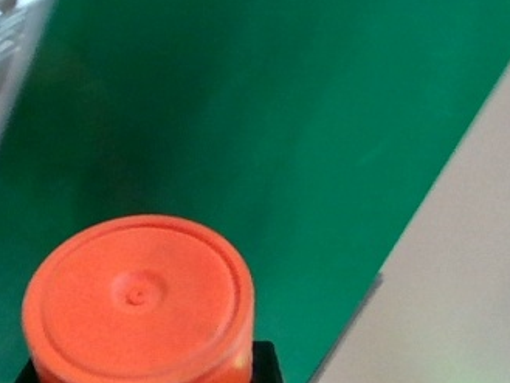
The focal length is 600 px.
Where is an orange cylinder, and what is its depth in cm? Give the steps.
Location: (138, 309)
Endpoints: (34, 363), (250, 363)
Apparent size = 250 - 34 = 216 px
Real size: about 4.1 cm
Distance from the camera = focal length * real size / apparent size = 600 * 4.1 / 216 = 11.4 cm
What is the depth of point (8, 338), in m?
0.191
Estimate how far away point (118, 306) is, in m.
0.118
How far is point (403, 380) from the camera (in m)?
0.387
